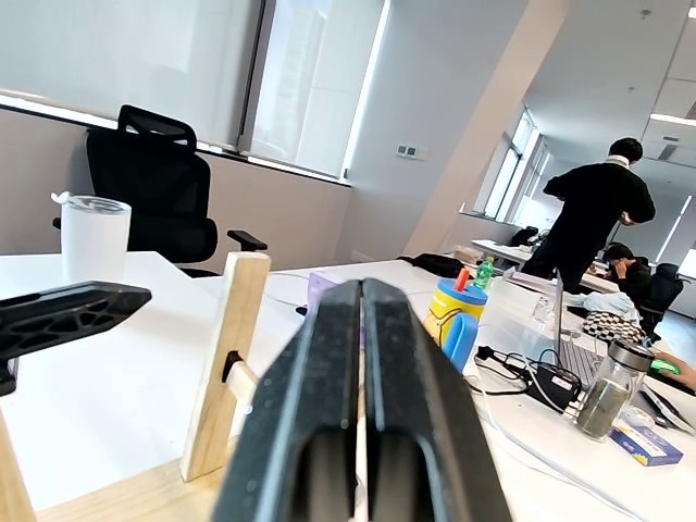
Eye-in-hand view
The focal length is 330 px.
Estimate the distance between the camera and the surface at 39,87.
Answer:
121 centimetres
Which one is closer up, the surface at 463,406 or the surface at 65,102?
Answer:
the surface at 463,406
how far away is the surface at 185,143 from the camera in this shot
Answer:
151 centimetres
